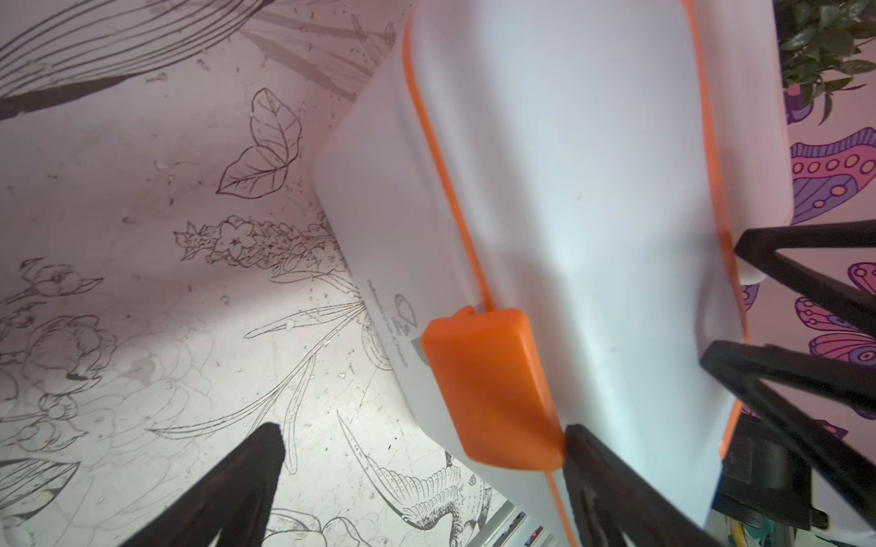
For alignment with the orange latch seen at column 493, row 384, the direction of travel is right.
